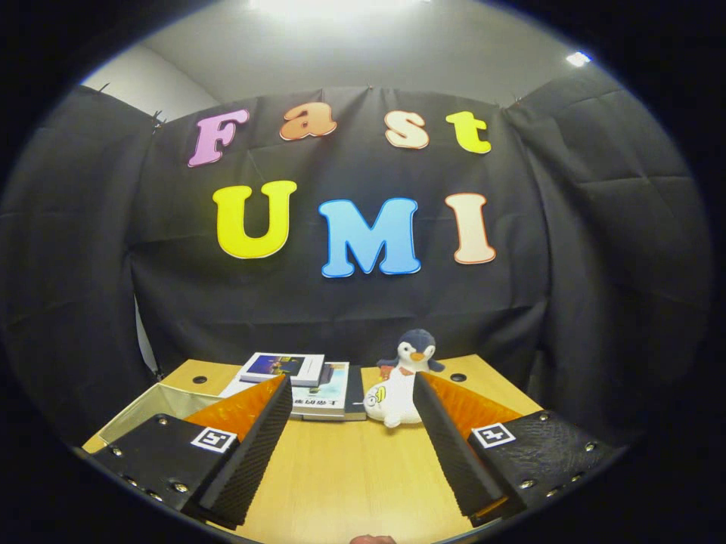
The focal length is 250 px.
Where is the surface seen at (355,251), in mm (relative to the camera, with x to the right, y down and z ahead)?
(-24, -82, 846)

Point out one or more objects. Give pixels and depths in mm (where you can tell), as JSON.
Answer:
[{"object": "table", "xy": [345, 469]}, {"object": "penguin toy", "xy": [399, 381], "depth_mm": 522}, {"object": "box", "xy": [153, 408]}]

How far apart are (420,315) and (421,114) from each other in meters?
0.929

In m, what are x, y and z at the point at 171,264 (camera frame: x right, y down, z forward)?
(-0.766, -0.043, 0.780)

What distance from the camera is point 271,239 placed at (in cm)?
82.2

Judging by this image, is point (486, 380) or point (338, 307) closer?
point (486, 380)

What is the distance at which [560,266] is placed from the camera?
73.5 cm

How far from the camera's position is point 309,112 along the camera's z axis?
0.785 m

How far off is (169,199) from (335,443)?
3.677ft

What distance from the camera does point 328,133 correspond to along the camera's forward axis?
801mm

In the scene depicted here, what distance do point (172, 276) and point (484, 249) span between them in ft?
4.003

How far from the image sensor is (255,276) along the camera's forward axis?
82.5 cm

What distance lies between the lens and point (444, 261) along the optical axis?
850mm

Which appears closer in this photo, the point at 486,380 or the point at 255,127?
the point at 486,380

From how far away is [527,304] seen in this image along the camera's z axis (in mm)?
818

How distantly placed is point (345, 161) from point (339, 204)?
0.193 meters

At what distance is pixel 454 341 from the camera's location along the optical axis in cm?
83.9
